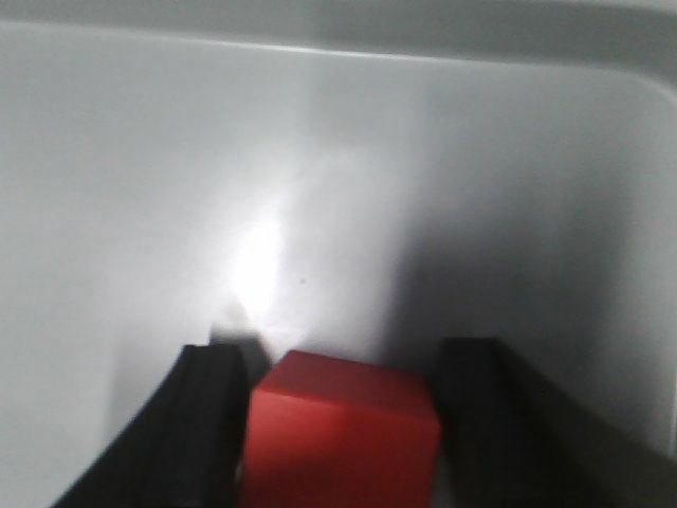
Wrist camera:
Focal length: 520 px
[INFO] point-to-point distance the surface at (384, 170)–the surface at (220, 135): 0.042 meters
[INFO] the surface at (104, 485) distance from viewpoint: 0.071 meters
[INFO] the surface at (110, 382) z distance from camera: 0.136 meters
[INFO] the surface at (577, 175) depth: 0.124 meters
